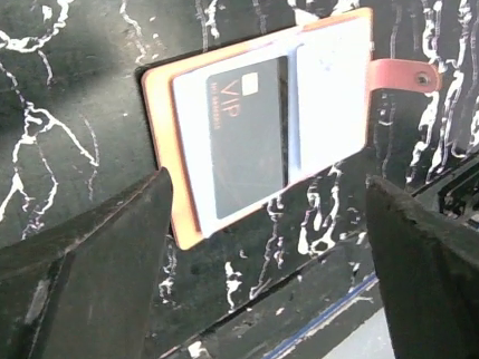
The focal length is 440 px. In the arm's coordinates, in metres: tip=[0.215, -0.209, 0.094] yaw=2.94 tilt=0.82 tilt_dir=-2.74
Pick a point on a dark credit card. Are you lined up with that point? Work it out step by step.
Dark credit card: pixel (246, 96)
Where the gripper would land if lowered straight down: (157, 111)
Offset right in the picture ~ 0.048 m
Offset up in the picture ~ -0.004 m
Picture right, in the arm's axes = (cos(yaw), sin(yaw)) = (cos(2.94), sin(2.94)) = (-0.980, 0.200)
Picture up, in the arm's axes = (-sin(yaw), cos(yaw)) = (-0.200, -0.980)
Move = offset right * picture right + offset up * picture up = 0.048 * (-0.980, 0.200) + (-0.004) * (-0.200, -0.980) = (-0.046, 0.014) m
Target = tip + move = (0.215, -0.209) + (-0.046, 0.014) = (0.169, -0.195) m
Distance to move = sqrt((-0.046)**2 + 0.014**2) = 0.048 m
Lined up (within 0.02 m)? 0.048 >= 0.02, so no
